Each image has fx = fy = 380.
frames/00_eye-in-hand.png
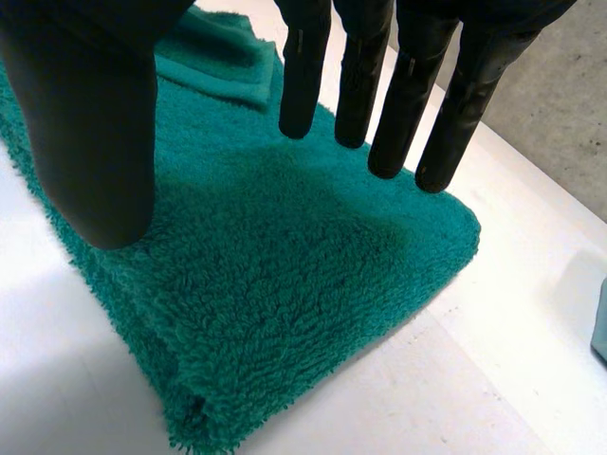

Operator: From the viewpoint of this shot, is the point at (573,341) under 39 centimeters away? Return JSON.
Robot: {"result": true}
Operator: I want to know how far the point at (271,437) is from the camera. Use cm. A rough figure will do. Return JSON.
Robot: {"result_cm": 13}
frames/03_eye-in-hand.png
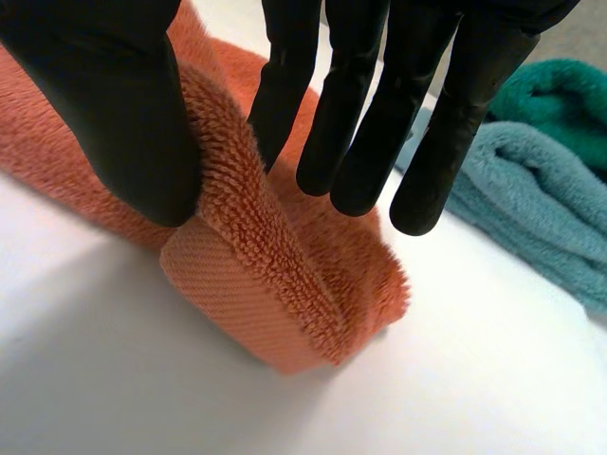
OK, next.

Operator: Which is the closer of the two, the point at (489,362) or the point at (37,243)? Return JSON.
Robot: {"result": "point at (37,243)"}
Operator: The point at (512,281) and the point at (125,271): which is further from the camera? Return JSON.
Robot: {"result": "point at (512,281)"}
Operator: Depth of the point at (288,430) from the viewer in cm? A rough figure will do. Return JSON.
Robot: {"result_cm": 12}
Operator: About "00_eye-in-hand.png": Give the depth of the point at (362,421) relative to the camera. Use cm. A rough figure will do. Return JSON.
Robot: {"result_cm": 14}
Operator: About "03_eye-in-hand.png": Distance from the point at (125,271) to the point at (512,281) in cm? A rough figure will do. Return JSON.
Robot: {"result_cm": 24}
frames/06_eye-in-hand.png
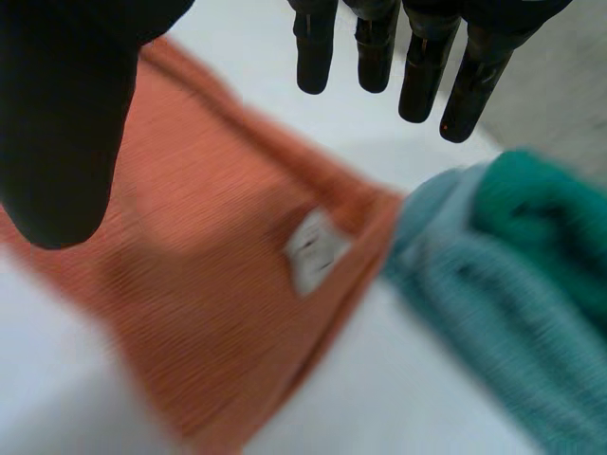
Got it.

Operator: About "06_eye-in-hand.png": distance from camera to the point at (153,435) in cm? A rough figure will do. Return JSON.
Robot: {"result_cm": 15}
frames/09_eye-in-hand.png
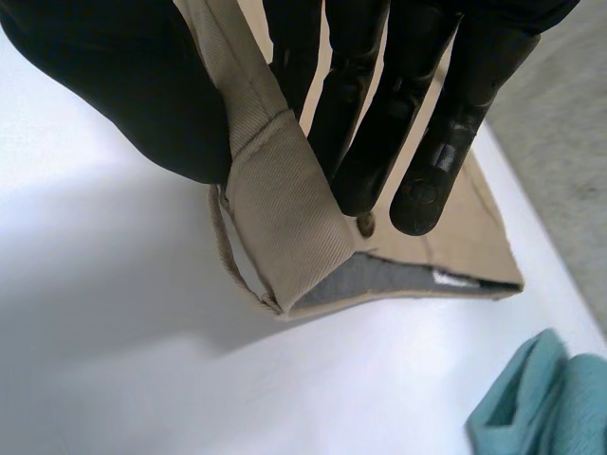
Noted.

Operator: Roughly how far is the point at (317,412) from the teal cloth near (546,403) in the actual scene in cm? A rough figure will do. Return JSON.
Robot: {"result_cm": 21}
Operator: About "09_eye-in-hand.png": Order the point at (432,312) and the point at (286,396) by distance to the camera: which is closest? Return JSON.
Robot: {"result": "point at (286,396)"}
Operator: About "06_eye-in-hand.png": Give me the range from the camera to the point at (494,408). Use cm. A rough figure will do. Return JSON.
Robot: {"result_cm": 23}
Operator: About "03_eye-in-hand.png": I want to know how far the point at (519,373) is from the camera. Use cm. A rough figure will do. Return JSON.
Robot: {"result_cm": 19}
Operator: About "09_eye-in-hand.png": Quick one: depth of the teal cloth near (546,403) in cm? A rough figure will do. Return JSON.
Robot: {"result_cm": 28}
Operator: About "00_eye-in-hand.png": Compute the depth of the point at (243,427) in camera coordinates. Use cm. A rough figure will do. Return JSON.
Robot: {"result_cm": 12}
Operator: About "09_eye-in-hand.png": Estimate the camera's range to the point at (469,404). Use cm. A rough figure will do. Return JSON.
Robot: {"result_cm": 26}
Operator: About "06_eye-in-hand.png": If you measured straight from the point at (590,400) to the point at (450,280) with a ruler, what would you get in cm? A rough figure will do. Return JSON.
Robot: {"result_cm": 9}
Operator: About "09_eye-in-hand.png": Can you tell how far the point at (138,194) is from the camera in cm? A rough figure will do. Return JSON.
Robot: {"result_cm": 18}
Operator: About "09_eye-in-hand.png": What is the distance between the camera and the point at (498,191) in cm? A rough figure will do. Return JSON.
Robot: {"result_cm": 51}
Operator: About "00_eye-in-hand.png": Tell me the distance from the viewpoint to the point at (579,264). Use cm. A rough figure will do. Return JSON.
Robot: {"result_cm": 37}
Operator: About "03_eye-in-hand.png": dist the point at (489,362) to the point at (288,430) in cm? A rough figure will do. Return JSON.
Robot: {"result_cm": 12}
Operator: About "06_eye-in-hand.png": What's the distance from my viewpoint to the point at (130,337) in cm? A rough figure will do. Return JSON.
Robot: {"result_cm": 17}
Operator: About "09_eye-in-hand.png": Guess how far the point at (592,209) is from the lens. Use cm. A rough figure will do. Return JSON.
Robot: {"result_cm": 53}
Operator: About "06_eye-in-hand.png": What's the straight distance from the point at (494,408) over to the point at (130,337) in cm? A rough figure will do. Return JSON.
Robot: {"result_cm": 22}
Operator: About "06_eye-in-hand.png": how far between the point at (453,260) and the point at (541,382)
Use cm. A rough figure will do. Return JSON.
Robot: {"result_cm": 8}
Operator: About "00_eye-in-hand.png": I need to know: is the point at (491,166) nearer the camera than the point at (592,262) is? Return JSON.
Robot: {"result": false}
